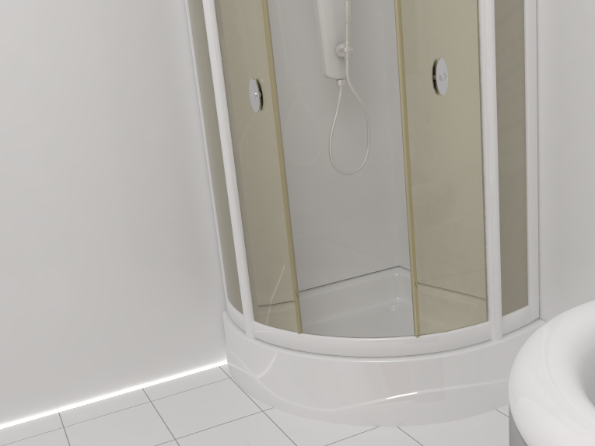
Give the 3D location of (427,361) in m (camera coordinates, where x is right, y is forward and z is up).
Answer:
(0.42, 2.25, -0.45)

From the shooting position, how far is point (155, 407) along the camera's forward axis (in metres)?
2.59

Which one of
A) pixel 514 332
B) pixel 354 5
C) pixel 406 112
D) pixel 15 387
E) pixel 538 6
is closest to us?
pixel 406 112

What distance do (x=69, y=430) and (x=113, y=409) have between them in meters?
0.19

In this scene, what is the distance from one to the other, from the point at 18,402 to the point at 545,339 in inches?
79.4

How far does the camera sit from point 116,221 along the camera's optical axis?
2.62 meters

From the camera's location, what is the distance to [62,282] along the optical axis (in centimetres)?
256

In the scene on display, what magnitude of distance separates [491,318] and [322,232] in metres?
0.92

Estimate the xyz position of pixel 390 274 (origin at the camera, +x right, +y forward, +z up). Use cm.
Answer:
(42, 313, -23)

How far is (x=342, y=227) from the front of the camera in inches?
120

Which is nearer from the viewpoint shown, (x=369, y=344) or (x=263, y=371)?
(x=369, y=344)

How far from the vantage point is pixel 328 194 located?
117 inches

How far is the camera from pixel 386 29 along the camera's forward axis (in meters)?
2.95

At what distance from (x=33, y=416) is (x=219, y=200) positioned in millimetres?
1098

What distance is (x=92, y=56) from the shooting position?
97.7 inches

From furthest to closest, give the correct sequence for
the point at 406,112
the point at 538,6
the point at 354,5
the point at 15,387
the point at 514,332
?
1. the point at 354,5
2. the point at 15,387
3. the point at 514,332
4. the point at 538,6
5. the point at 406,112

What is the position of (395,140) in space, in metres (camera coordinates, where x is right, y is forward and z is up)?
(0.43, 3.05, 0.36)

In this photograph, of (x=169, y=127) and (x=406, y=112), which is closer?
(x=406, y=112)

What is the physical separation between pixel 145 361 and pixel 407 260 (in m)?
1.24

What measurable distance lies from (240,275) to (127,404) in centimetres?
70

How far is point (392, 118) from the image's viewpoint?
304 cm

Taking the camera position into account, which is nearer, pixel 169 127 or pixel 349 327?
pixel 169 127

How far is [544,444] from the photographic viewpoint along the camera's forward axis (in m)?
1.06
